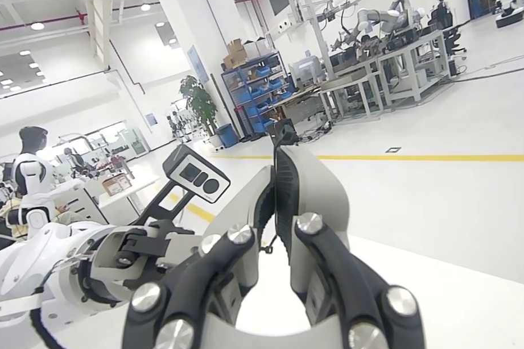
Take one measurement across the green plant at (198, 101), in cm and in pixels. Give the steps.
Actual span ≈ 122.7 cm
Endpoints: (182, 80), (216, 125)
Span in the image = √((216 − 182)² + (125 − 80)²) = 56 px
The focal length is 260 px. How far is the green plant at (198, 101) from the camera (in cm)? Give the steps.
Depth = focal length × actual span / span in the image = 260 × 122.7 / 56 = 569.7 cm
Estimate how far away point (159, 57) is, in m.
7.174
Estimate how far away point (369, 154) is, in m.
2.711
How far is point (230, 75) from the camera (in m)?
5.196
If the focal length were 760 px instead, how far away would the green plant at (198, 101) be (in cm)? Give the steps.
Depth = focal length × actual span / span in the image = 760 × 122.7 / 56 = 1665.2 cm
